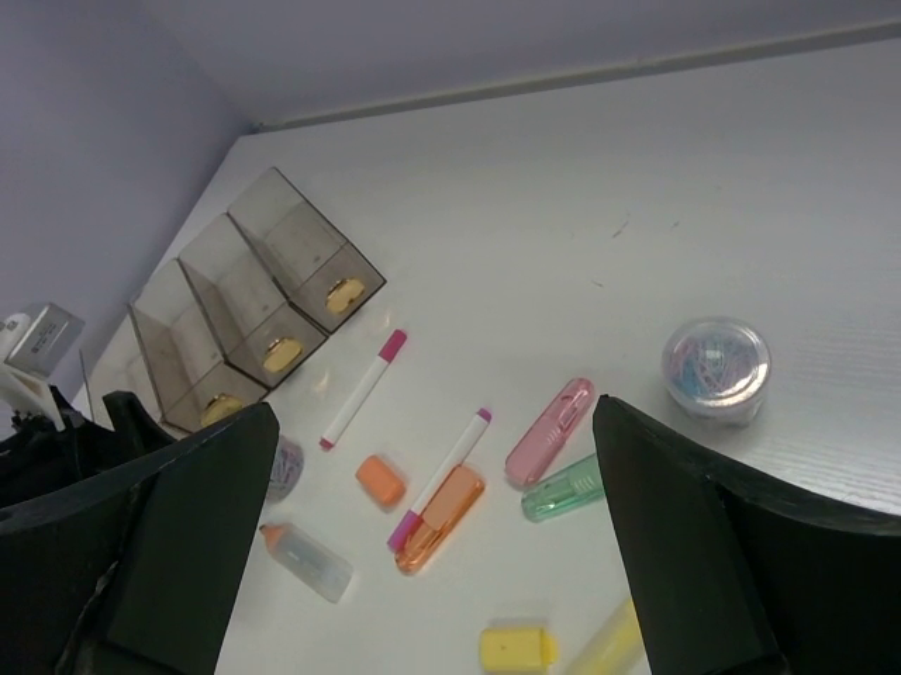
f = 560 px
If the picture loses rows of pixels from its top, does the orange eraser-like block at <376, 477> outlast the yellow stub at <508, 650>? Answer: no
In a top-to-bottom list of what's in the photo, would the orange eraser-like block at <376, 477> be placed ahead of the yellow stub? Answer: yes
